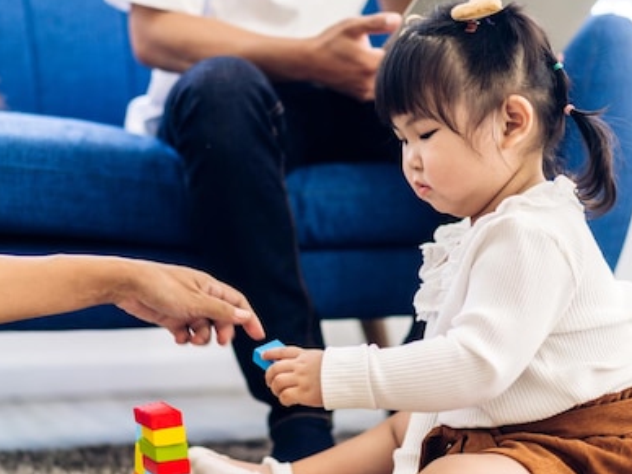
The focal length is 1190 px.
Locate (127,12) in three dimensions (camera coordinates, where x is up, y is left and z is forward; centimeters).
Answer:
(39, 33, 206)

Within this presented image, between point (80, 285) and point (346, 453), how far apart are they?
38 centimetres

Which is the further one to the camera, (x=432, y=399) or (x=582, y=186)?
(x=582, y=186)

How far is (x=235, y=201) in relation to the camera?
1.52 meters

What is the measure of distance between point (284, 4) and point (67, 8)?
0.50 metres

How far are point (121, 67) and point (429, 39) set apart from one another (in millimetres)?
1135

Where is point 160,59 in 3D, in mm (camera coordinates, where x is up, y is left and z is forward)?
(268, 235, 1797)

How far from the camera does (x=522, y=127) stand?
45.9 inches

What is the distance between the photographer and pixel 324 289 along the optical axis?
1.70 meters

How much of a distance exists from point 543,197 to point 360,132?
0.70 meters

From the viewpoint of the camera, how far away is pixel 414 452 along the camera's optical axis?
1.18 metres

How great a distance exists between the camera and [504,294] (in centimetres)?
106

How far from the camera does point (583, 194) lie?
1.34 meters

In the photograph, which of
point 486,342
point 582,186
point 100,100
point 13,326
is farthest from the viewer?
point 100,100

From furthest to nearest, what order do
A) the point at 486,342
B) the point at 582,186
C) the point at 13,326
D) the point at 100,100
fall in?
1. the point at 100,100
2. the point at 13,326
3. the point at 582,186
4. the point at 486,342

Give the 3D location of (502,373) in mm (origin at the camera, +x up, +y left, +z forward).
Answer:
(-119, -162, 1040)

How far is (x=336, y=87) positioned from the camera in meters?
1.75

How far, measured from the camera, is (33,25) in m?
2.17

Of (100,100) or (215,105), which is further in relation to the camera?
(100,100)

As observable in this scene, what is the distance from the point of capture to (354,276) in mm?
1715

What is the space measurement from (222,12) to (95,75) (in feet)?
1.23

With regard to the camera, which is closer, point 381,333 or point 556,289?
point 556,289

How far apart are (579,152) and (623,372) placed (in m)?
0.49
